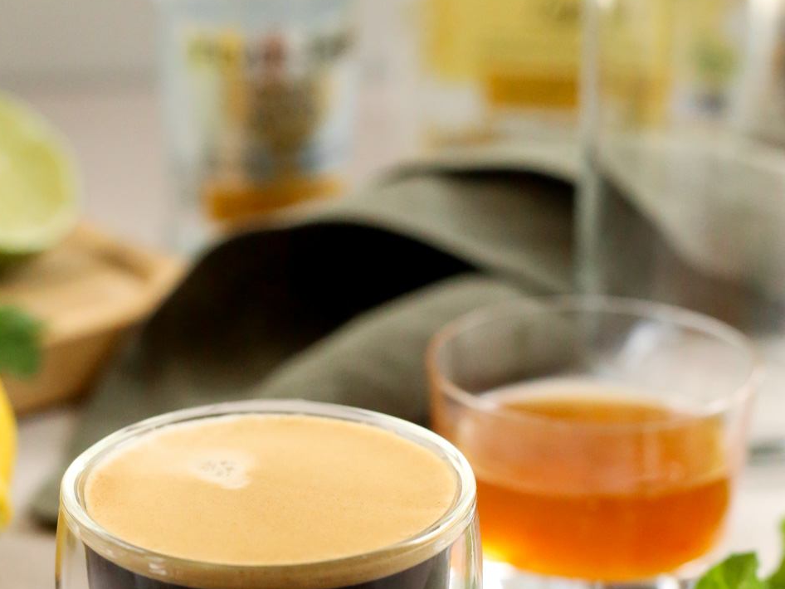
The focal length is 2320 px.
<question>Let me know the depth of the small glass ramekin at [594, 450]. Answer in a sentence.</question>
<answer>In this image, the depth of the small glass ramekin at [594, 450] is roughly 48.8 cm.</answer>
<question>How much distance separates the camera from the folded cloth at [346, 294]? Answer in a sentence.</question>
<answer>The camera is separated from the folded cloth at [346, 294] by 61.2 cm.</answer>
